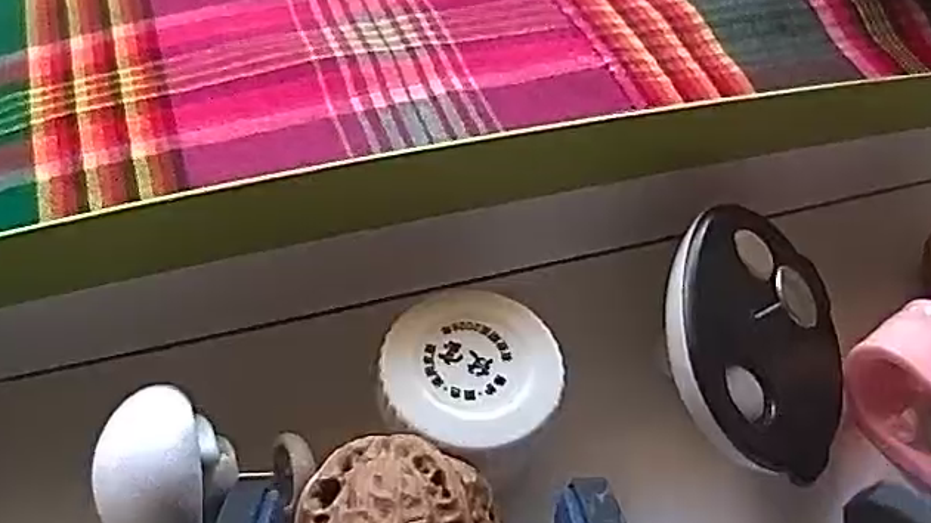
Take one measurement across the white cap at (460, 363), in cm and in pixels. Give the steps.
Real span: about 2.7 cm
Opposite edges: (389, 330), (556, 409)
Span in the image = sqrt((556 - 389)^2 + (409 - 330)^2) = 185 px
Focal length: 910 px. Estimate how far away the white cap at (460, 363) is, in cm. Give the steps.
Depth = focal length * real span / span in the image = 910 * 2.7 / 185 = 13.3 cm
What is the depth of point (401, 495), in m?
0.110
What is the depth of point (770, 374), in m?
0.130
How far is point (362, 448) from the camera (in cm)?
11.8
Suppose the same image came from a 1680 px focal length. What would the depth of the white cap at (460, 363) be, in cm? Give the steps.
Depth = focal length * real span / span in the image = 1680 * 2.7 / 185 = 24.5 cm
